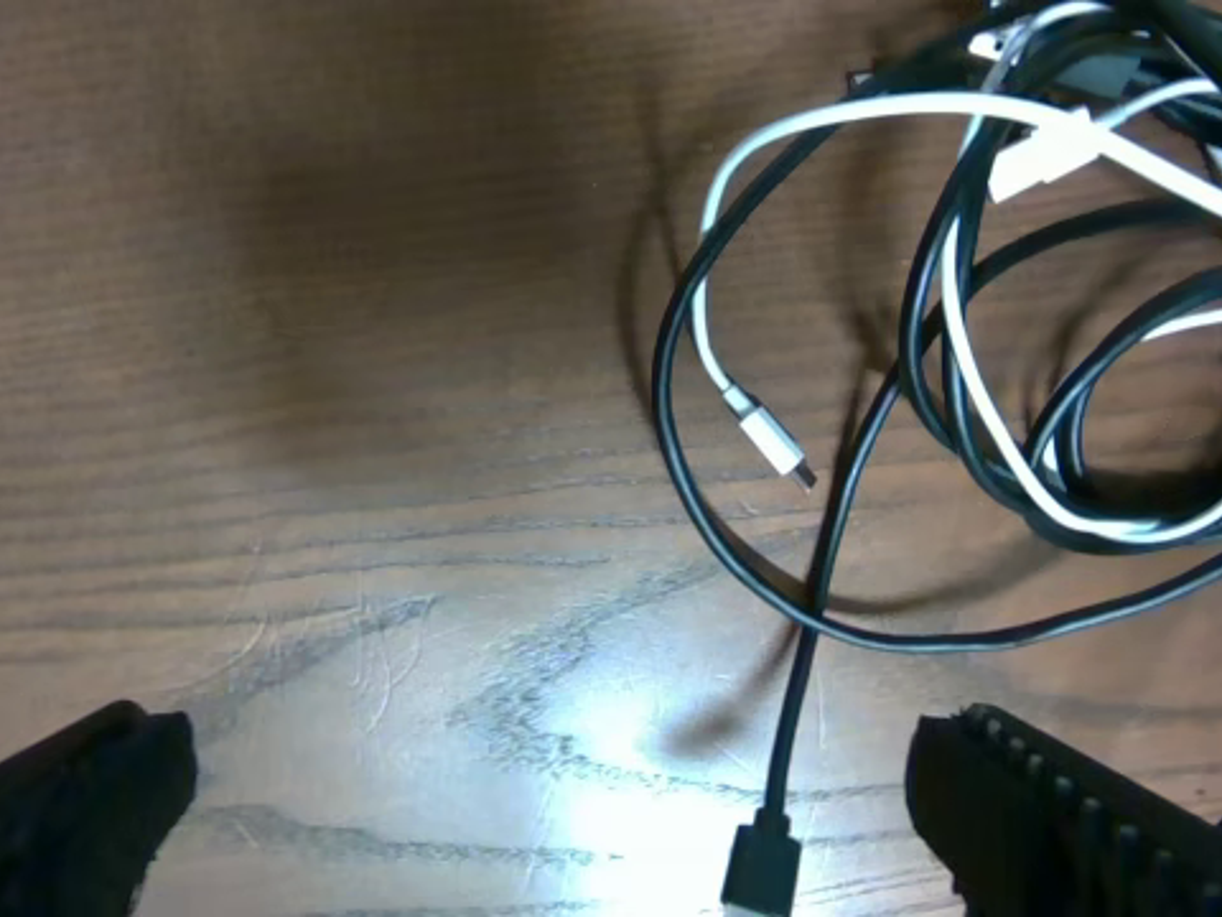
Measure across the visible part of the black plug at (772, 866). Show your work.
Actual span ≈ 1.6 cm
Endpoints: (732, 858), (797, 872)
Span in pixels = √((797 - 732)² + (872 - 858)²) = 66 px
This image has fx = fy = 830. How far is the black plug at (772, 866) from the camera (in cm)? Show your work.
Depth = focal length × actual span / span in pixels = 830 × 1.6 / 66 = 20.1 cm
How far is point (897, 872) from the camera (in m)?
0.224
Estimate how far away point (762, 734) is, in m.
0.217
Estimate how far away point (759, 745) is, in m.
0.218
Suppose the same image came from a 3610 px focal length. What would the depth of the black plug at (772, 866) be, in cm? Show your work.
Depth = focal length × actual span / span in pixels = 3610 × 1.6 / 66 = 87.5 cm
